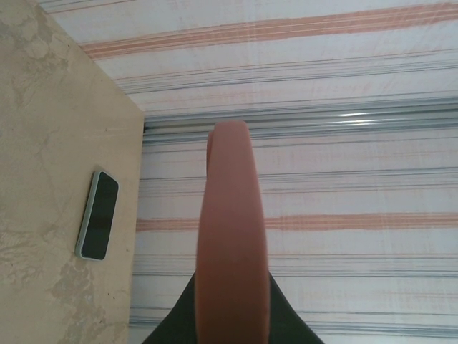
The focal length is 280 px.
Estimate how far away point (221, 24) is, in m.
0.42
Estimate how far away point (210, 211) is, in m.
0.06
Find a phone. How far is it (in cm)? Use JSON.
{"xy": [91, 247], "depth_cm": 45.6}
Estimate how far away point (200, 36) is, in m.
0.45
